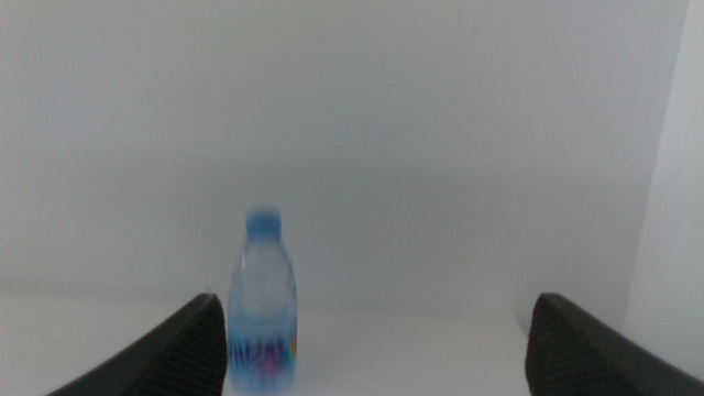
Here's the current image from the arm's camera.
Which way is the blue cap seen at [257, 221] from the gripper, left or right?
Left
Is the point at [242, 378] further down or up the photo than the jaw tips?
Down
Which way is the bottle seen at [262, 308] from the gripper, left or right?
Left
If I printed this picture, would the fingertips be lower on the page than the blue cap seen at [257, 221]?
Yep
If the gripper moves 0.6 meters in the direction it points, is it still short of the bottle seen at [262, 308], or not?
Nope
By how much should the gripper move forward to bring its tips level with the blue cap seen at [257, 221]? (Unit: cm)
31.6 centimeters
